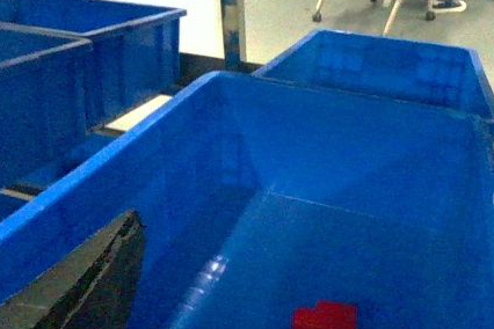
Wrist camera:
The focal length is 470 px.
How far ahead of your fingertips is the red block, counting only the way the gripper faces in cm? Round it.
19 centimeters.
Is it an upward or downward move in the gripper's image to point at the red block?
Down.
